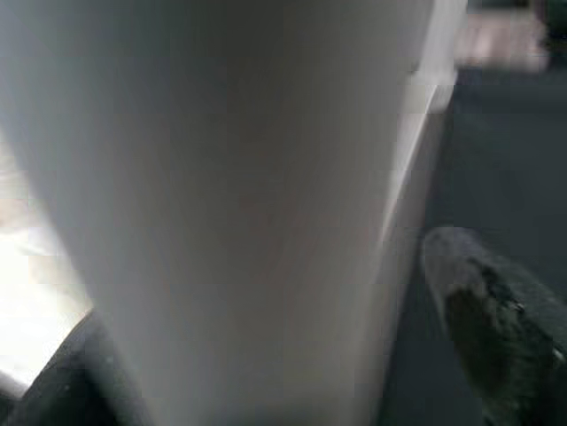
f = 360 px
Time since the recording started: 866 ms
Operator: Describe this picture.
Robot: A blurry close-up shows a large, smooth grey surface, with a bright area to its left and a dark area and a worn gripper finger to its right.
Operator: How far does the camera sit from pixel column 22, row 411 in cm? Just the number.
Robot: 5.7
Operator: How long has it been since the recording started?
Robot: It has been 866 ms since the recording started.
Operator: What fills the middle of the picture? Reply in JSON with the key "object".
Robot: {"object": "smooth pale grey surface, too blurry to identify"}
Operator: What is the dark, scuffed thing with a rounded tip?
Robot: It looks like one of the gripper's own fingers.
